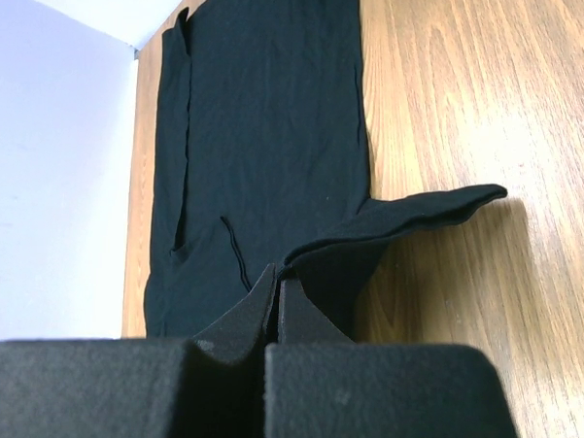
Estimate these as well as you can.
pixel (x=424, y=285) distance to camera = 27.5 centimetres
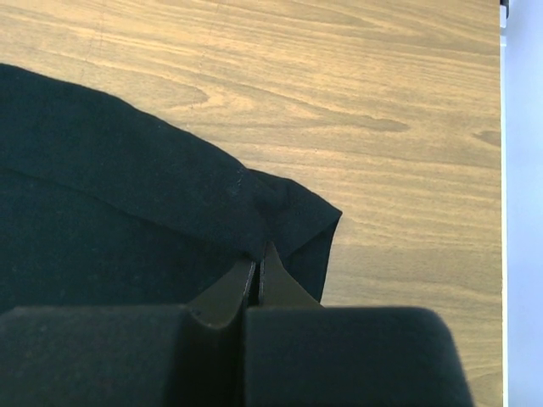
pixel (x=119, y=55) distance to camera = 21.0 centimetres
